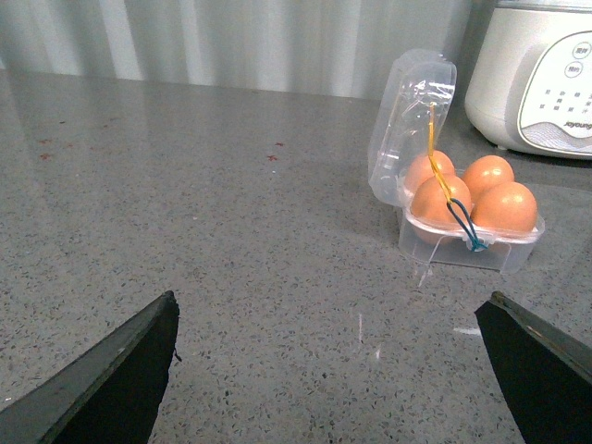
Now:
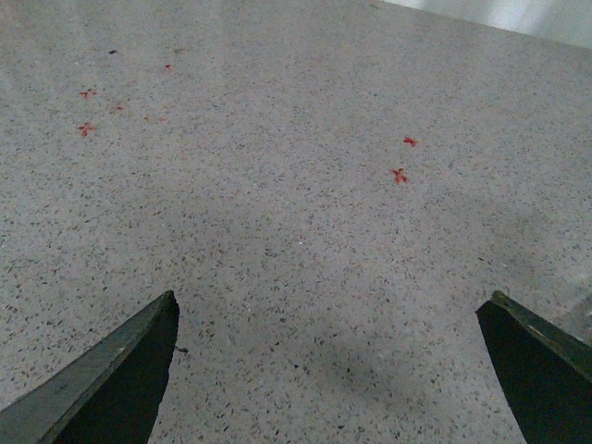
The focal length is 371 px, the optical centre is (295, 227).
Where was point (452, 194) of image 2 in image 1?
[307, 163]
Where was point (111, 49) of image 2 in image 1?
[60, 121]
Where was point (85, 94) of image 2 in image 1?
[43, 142]
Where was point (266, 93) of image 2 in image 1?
[179, 133]
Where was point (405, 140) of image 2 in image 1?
[276, 145]
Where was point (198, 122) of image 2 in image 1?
[130, 147]
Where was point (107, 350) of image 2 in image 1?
on the gripper
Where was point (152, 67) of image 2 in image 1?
[93, 127]
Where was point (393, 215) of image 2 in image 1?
[268, 173]
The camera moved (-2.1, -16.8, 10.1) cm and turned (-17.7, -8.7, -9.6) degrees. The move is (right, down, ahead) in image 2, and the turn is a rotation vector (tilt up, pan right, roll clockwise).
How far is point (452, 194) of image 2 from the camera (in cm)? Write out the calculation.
Match in image 1: (307, 163)
Lens distortion: small
With the camera's turn undone = (307, 163) rotated by (17.7, 8.7, 9.6) degrees = (391, 40)
Parallax in y = 40 - 194 = -154 px
Pixels from centre = 40 - 227 = -187 px
Depth = (focal length * move down - pixels from centre * move ahead) / parallax = (371 * (-16.8) - (-187) * 10.1) / (-154) = (-6232.8 - (-1888.7)) / (-154) = -4344.1 / (-154) = 28.2 cm
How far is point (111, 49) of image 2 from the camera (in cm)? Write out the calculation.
Match in image 1: (60, 121)
Lens distortion: small
With the camera's turn undone = (60, 121) rotated by (17.7, 8.7, 9.6) degrees = (134, -43)
Parallax in y = -43 - 49 = -92 px
Pixels from centre = -43 - 227 = -270 px
Depth = (focal length * move down - pixels from centre * move ahead) / parallax = (371 * (-16.8) - (-270) * 10.1) / (-92) = (-6232.8 - (-2727)) / (-92) = -3505.8 / (-92) = 38.1 cm
